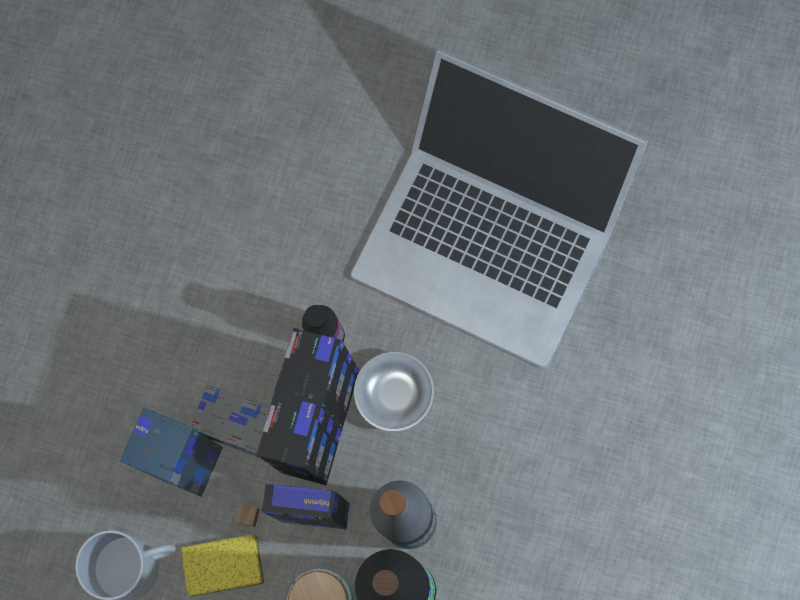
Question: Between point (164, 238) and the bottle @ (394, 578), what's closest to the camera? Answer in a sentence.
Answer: The bottle @ (394, 578) is closer to the camera.

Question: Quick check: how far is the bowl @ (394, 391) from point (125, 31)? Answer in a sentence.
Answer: My estimate is 2.2 feet.

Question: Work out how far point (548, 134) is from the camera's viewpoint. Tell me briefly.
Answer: Looks like 7.2 feet.

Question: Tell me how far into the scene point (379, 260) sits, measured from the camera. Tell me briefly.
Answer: 7.5 feet from the camera.

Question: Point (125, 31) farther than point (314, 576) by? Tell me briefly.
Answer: by 1.1 feet

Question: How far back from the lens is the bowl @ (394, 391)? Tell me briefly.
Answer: Depth: 7.4 feet.

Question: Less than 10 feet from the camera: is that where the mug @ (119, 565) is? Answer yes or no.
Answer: Yes.

